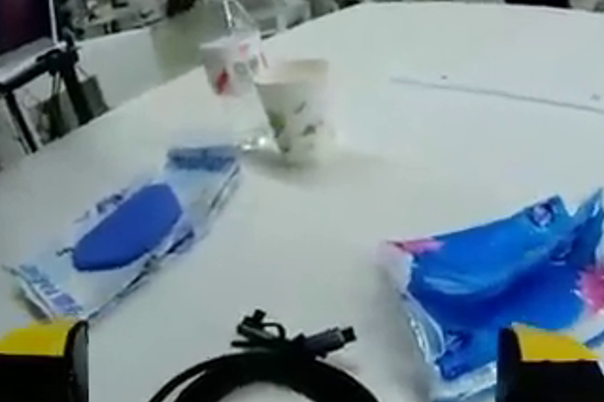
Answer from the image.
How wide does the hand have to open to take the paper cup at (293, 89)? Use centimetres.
5.3 centimeters
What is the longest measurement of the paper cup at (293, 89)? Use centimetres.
9.1 centimeters
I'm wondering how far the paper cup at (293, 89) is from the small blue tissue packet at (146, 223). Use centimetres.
16.0 centimeters
